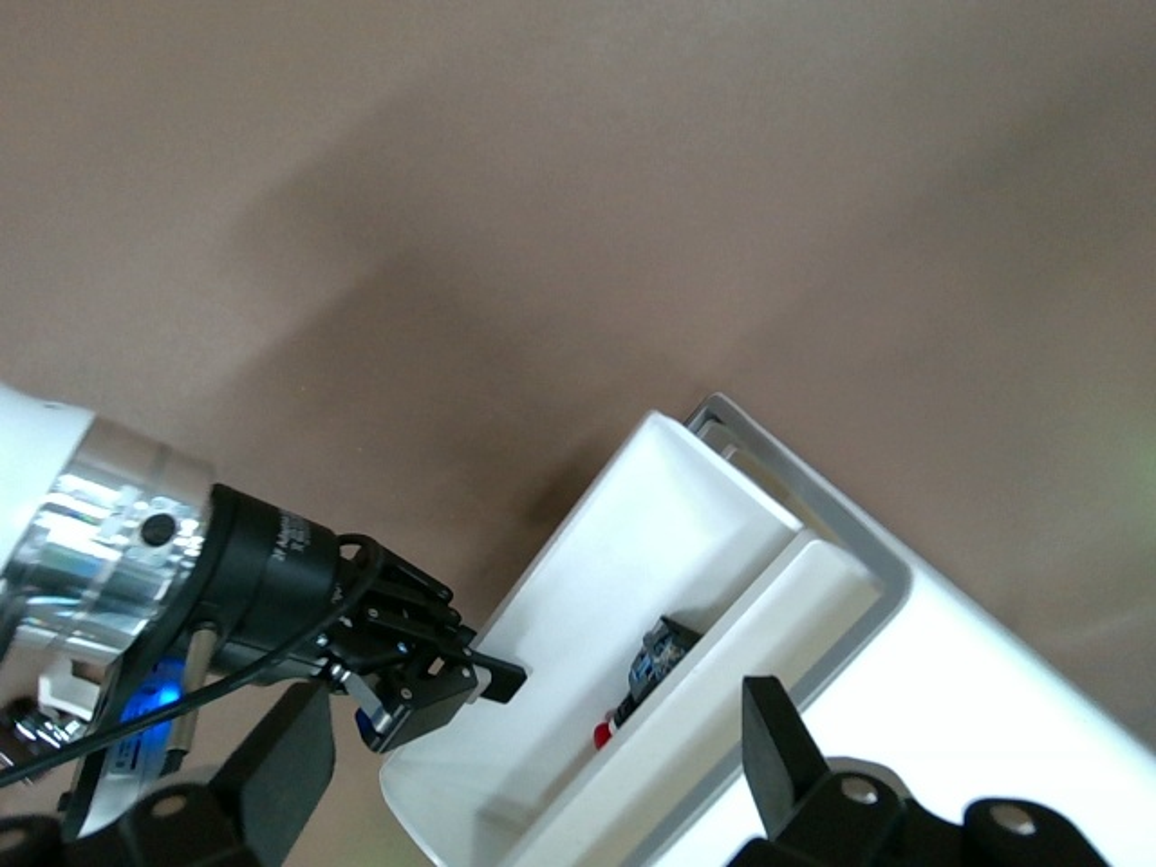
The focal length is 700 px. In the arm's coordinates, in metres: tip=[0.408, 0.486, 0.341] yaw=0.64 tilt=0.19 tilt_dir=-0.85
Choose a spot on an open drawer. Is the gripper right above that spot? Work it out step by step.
Open drawer: pixel (533, 786)
Where the gripper would land: (553, 376)
Gap right in the image ≈ -0.014 m
Gap up in the image ≈ -0.215 m
Image right, in the arm's axes = (cos(yaw), sin(yaw)) = (cos(0.64), sin(0.64)) = (0.802, 0.597)
Image up, in the arm's axes = (-sin(yaw), cos(yaw)) = (-0.597, 0.802)
Move = gap right * image right + gap up * image up = -0.014 * (0.802, 0.597) + (-0.215) * (-0.597, 0.802) = (0.117, -0.181) m
New position = tip + move = (0.408, 0.486) + (0.117, -0.181) = (0.525, 0.305) m
Distance to move = sqrt(0.117^2 + (-0.181)^2) = 0.216 m
Lined up (within 0.02 m)? 0.216 >= 0.02, so no
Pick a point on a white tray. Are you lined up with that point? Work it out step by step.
White tray: pixel (596, 598)
Where the gripper would land: (553, 376)
Gap right in the image ≈ 0.024 m
Gap up in the image ≈ -0.092 m
Image right, in the arm's axes = (cos(yaw), sin(yaw)) = (cos(0.64), sin(0.64)) = (0.802, 0.597)
Image up, in the arm's axes = (-sin(yaw), cos(yaw)) = (-0.597, 0.802)
Move = gap right * image right + gap up * image up = 0.024 * (0.802, 0.597) + (-0.092) * (-0.597, 0.802) = (0.074, -0.059) m
New position = tip + move = (0.408, 0.486) + (0.074, -0.059) = (0.482, 0.427) m
Distance to move = sqrt(0.074^2 + (-0.059)^2) = 0.095 m
Lined up (within 0.02 m)? 0.095 >= 0.02, so no
